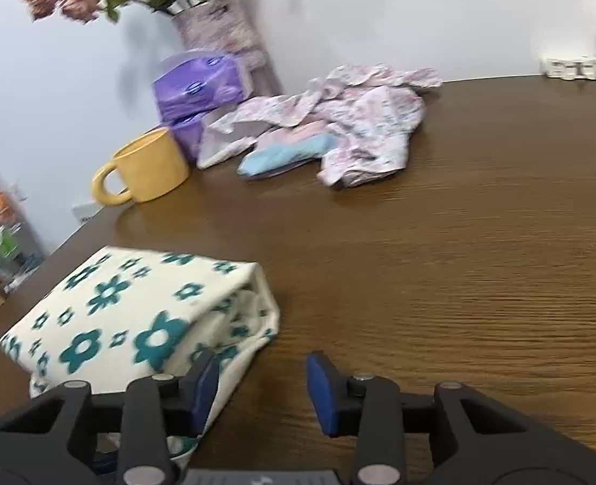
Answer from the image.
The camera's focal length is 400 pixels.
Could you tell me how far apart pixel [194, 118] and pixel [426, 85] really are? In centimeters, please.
Looks like 35.2 cm.
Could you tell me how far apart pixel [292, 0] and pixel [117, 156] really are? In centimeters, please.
Looks like 41.0 cm.
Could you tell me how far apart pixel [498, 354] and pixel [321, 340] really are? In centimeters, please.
Looks like 10.1 cm.
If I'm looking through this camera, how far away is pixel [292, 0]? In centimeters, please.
Its depth is about 62.7 cm.
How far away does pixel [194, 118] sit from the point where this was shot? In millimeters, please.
Depth: 565 mm.
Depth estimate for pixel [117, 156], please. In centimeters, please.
The camera is 54.4 cm from pixel [117, 156].
